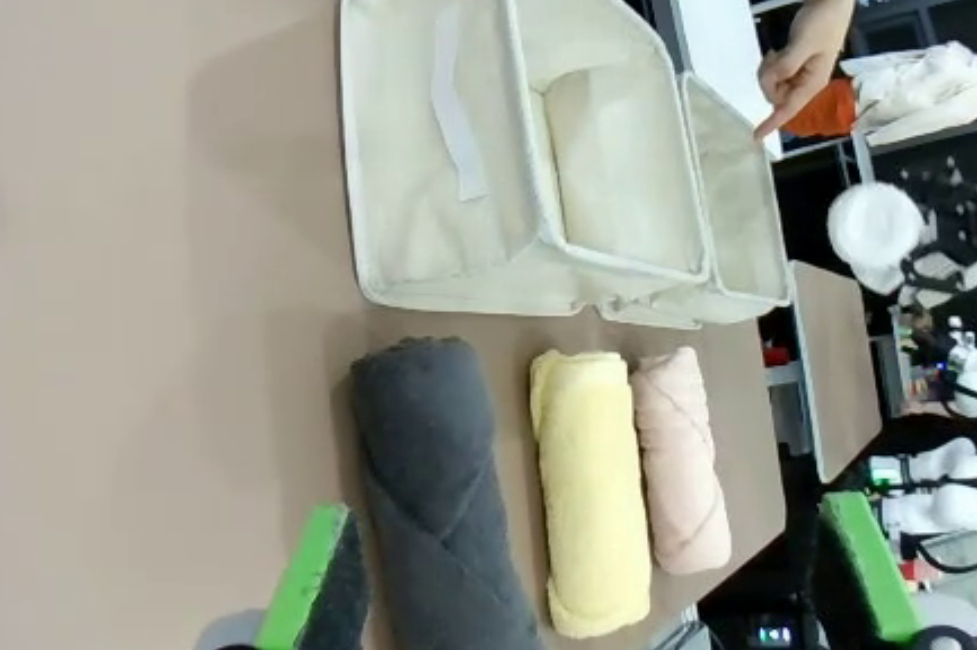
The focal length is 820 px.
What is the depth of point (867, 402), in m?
2.729
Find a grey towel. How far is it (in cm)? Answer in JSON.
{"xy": [441, 529], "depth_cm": 41.5}
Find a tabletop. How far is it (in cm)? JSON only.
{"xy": [109, 305], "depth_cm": 32.7}
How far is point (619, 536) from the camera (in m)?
0.582
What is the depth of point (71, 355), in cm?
30.5
